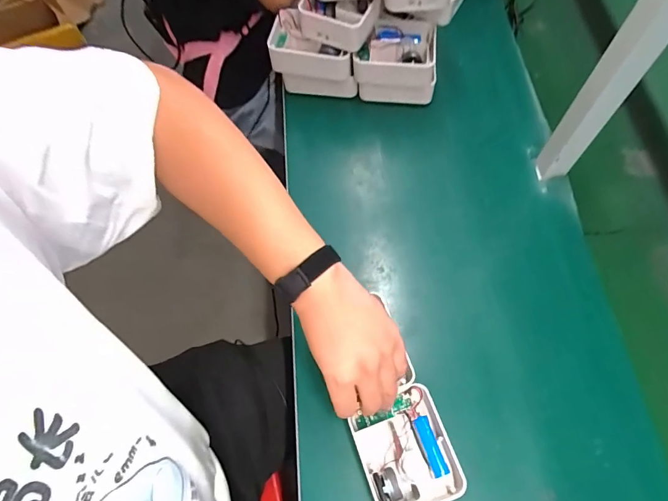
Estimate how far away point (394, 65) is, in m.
0.624
